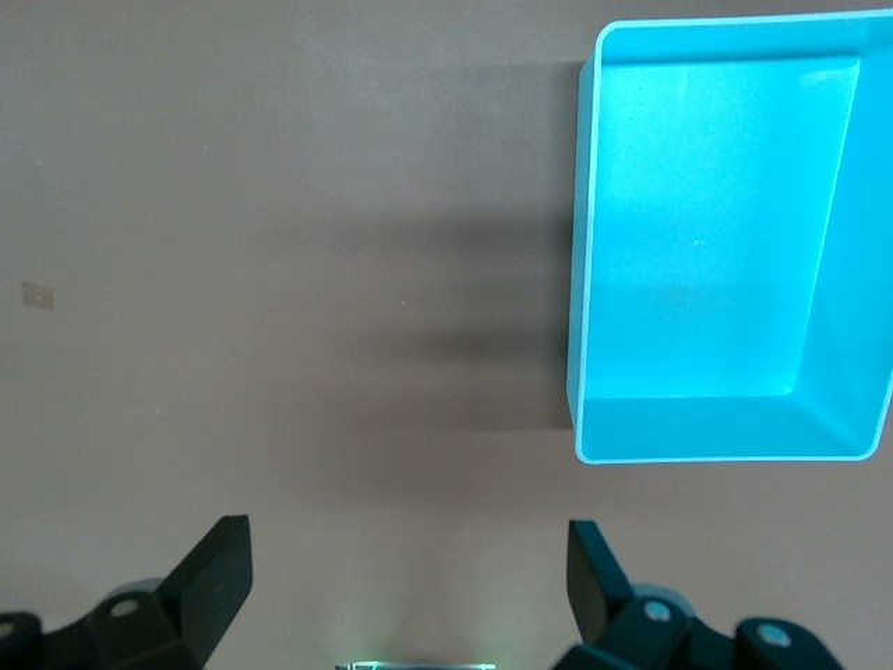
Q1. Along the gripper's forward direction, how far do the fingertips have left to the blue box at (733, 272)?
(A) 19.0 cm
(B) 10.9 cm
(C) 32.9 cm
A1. (C)

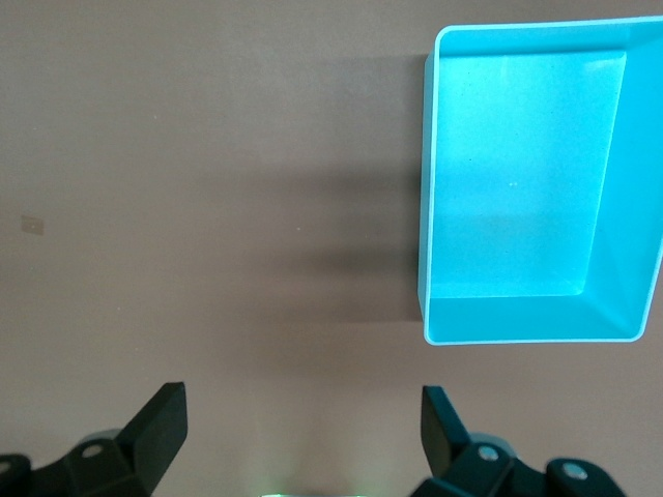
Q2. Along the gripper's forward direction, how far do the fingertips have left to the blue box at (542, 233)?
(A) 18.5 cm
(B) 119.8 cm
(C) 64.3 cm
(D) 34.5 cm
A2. (D)

